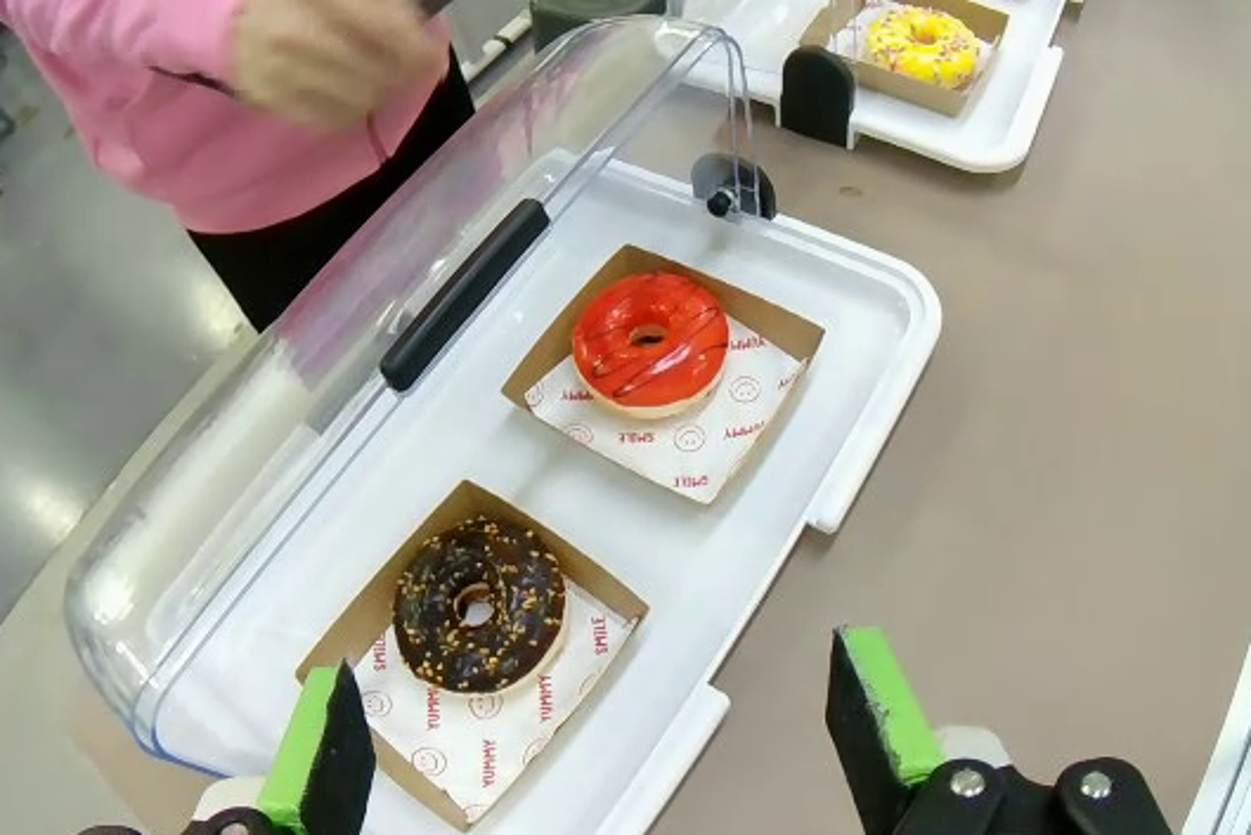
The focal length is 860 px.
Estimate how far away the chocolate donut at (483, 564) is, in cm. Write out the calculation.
Physical size ≈ 8.9 cm
Edges: (457, 692), (499, 524)
Size in the image = √((499 - 457)² + (692 - 524)²) = 173 px
Distance = focal length · physical size / size in the image = 860 · 8.9 / 173 = 44.2 cm
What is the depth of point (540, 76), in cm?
41.4
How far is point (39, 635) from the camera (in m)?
1.56
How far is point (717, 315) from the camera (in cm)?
49.3
